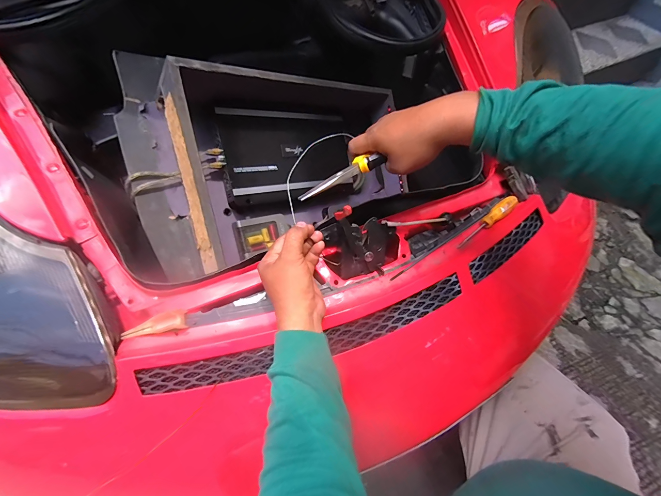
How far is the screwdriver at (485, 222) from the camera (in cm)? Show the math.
Edges: (457, 247), (518, 200)
Real size parallel to the image plane ≈ 13.9 cm
Size in the image = √((518 - 457)² + (247 - 200)²) = 77 px
Focal length ≈ 300 px
Distance from the camera = focal length × real size / size in the image = 300 × 13.9 / 77 = 54.2 cm
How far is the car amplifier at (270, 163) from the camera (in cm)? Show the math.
Edges: (225, 157), (347, 158)
Real size parallel to the image plane ≈ 30.3 cm
Size in the image = √((347 - 225)² + (158 - 157)²) = 122 px
Distance from the camera = focal length × real size / size in the image = 300 × 30.3 / 122 = 74.5 cm
